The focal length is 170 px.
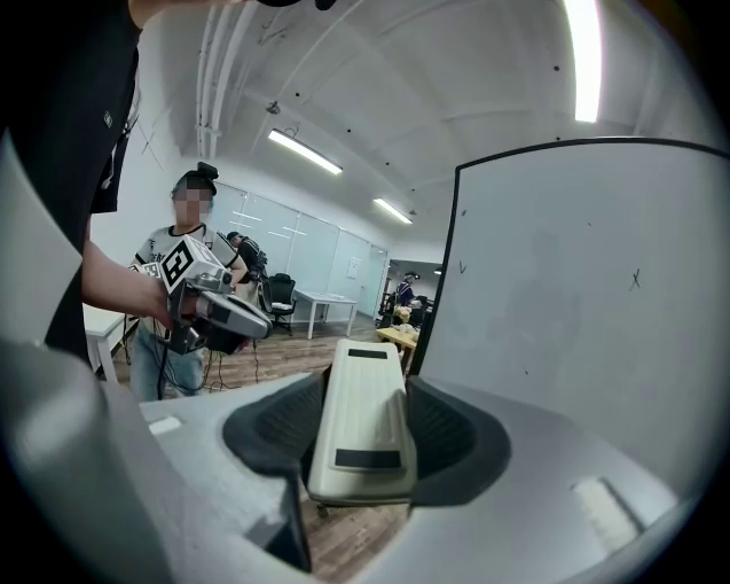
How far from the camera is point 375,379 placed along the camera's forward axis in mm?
104

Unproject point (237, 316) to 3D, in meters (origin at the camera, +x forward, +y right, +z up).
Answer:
(0.190, -0.161, -0.031)

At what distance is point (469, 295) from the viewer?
52.4 centimetres

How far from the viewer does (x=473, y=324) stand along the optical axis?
498 mm

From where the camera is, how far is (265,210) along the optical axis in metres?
3.05

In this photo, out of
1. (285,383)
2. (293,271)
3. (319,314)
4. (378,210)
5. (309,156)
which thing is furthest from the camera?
(378,210)

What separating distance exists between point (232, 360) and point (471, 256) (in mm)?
2657

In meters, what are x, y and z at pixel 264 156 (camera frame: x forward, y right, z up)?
(2.654, -2.031, 2.718)

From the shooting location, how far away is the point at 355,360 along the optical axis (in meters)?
0.11

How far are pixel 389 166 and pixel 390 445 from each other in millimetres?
4428

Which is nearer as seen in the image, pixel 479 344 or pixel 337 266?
pixel 479 344

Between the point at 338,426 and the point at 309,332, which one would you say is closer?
the point at 338,426

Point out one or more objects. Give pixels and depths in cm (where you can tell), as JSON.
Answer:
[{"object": "eraser", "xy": [363, 420], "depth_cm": 8.3}, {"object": "whiteboard", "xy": [594, 297]}]

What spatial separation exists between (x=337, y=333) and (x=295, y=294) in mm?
1288

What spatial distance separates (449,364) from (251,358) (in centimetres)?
246.4

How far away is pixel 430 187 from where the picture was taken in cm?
378.2

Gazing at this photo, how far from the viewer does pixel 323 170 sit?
3.49m

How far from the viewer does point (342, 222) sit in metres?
4.24
